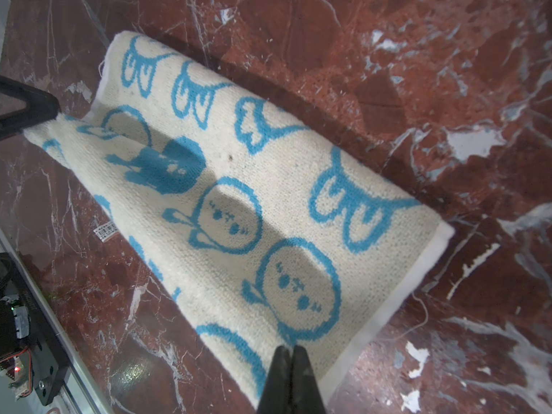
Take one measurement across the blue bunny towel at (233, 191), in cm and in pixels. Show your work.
Physical size ≈ 10.9 cm
Edge pixels: (162, 283), (293, 116)
Size in pixels = √((293 - 162)² + (283 - 116)²) = 212 px
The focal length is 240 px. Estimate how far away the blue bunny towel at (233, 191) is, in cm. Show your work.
Depth = focal length × physical size / size in pixels = 240 × 10.9 / 212 = 12.3 cm
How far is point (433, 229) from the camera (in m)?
0.102
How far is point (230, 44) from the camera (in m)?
0.171
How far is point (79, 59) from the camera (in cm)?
25.4
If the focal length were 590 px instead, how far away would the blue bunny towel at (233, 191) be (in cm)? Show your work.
Depth = focal length × physical size / size in pixels = 590 × 10.9 / 212 = 30.3 cm
